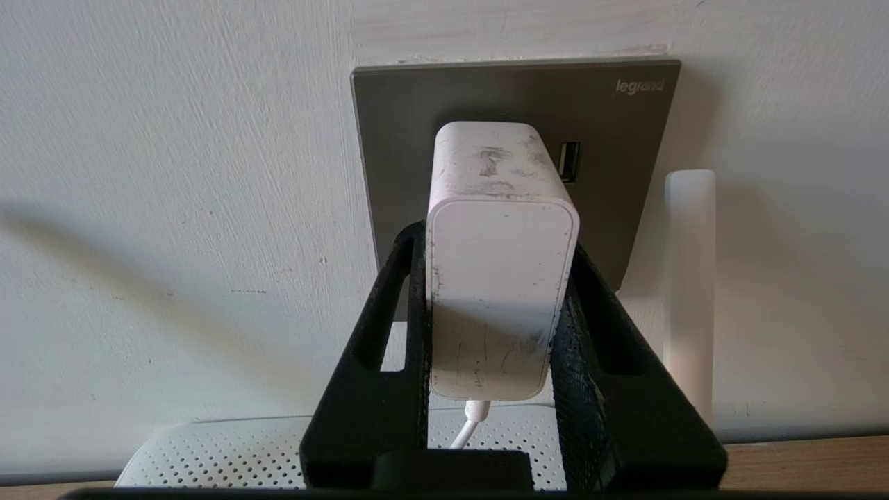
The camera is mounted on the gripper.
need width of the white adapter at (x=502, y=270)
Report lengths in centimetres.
roughly 3.0 cm
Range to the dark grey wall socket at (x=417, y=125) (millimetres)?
Maybe 128 mm.
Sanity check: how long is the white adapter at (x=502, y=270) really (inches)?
2.9 in, roughly.
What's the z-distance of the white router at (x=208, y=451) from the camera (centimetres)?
The white router at (x=208, y=451) sits about 20.8 cm away.
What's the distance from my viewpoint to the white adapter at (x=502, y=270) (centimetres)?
Roughly 9.5 cm from the viewpoint.
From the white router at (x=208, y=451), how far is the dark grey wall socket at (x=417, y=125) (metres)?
Estimated: 0.182 m.
